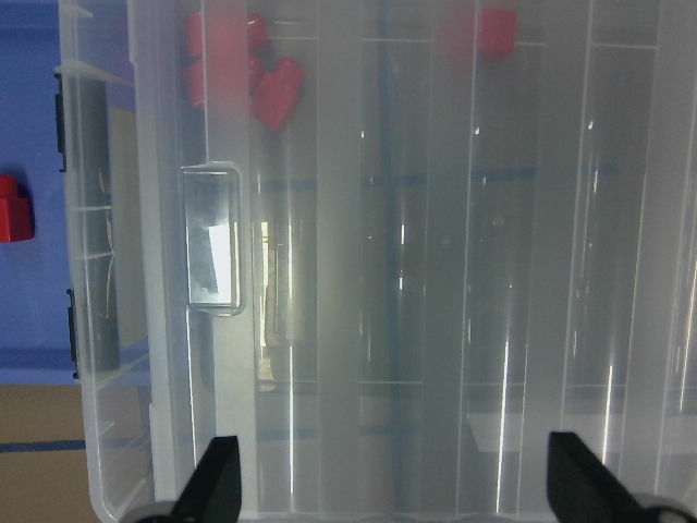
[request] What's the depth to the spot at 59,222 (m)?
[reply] 0.441 m
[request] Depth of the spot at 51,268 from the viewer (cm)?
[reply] 44.6 cm
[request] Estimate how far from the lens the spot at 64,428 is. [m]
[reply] 0.473 m
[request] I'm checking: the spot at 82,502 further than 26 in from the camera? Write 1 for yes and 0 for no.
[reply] 0
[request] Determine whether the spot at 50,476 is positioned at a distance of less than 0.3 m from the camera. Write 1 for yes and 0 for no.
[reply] 0
